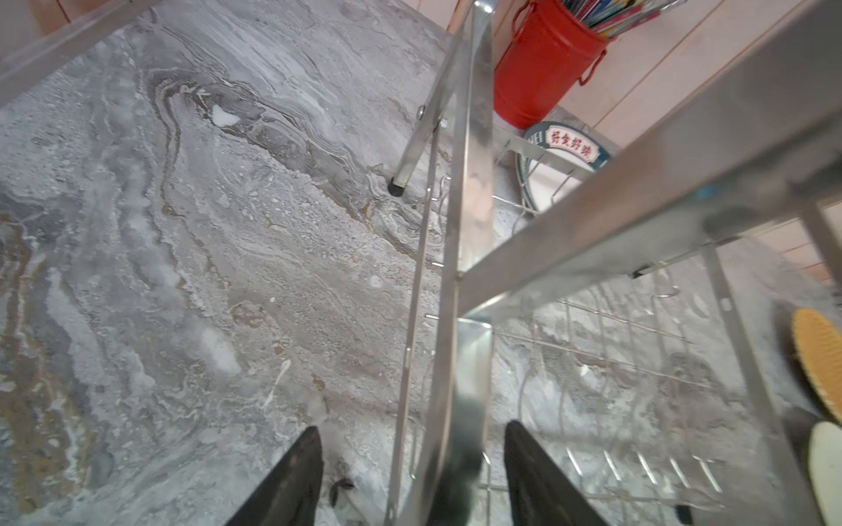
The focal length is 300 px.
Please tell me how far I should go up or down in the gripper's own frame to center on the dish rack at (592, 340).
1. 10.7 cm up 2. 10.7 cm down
2
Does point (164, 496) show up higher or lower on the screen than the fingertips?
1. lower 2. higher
1
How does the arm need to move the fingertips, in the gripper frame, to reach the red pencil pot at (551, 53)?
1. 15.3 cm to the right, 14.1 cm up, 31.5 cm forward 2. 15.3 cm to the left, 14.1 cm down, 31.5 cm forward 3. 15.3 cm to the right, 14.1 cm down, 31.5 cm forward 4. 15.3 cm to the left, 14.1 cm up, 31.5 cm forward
1
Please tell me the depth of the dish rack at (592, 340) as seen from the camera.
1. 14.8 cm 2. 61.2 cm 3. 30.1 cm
3
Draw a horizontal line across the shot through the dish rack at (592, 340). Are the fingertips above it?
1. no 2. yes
1
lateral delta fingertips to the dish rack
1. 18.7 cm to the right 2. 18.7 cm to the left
1
